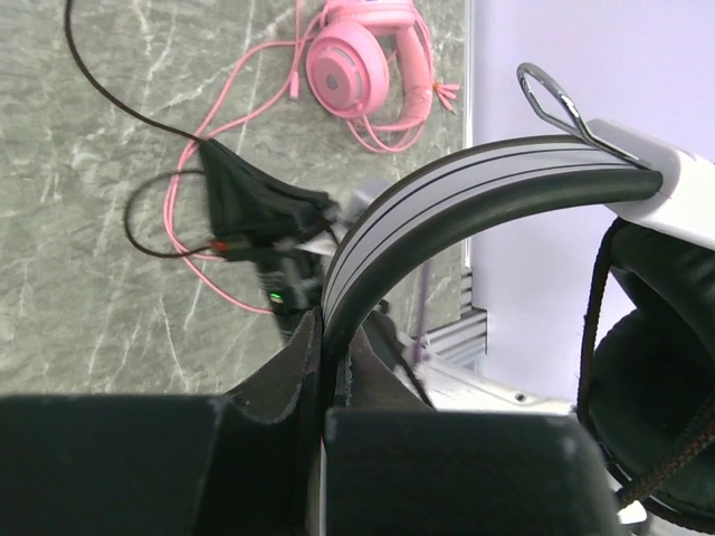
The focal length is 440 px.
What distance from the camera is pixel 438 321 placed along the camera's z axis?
779 mm

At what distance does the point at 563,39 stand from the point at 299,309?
623 mm

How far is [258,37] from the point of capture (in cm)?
49.2

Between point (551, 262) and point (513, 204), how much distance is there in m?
0.727

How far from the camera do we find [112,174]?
0.416m

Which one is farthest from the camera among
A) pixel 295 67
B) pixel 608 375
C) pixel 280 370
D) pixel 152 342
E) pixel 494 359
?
pixel 494 359

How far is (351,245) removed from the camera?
119 mm

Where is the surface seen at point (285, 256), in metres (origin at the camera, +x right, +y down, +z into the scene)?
(-0.057, -0.012, 0.352)

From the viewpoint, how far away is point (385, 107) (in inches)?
24.82

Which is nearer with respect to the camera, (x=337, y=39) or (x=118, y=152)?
(x=118, y=152)

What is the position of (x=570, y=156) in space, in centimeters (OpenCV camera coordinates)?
(4.9, -2.6, 10.0)

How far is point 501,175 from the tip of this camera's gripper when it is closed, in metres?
0.074

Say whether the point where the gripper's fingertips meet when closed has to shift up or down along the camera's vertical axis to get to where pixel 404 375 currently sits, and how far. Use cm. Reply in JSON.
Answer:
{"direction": "down", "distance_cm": 6.9}

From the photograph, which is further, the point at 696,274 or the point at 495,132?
the point at 495,132

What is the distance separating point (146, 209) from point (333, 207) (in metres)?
0.205

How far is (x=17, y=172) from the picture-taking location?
0.369 m

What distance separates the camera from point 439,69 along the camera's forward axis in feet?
2.277

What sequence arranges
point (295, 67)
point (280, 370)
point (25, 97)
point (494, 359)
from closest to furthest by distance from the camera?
1. point (280, 370)
2. point (25, 97)
3. point (295, 67)
4. point (494, 359)

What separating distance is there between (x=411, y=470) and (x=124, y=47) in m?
0.492

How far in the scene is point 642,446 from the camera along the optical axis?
6.48 inches

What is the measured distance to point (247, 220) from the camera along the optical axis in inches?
14.27

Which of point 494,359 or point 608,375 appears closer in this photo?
point 608,375

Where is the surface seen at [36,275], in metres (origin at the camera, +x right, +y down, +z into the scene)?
(-0.286, 0.004, 0.387)

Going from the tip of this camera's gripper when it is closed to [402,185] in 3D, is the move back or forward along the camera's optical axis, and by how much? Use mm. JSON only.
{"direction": "back", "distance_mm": 34}

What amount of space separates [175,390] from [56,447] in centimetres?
50.0

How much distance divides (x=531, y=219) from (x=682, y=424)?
2.161 feet

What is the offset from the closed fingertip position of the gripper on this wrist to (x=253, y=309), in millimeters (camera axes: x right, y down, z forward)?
(-120, 30, 385)
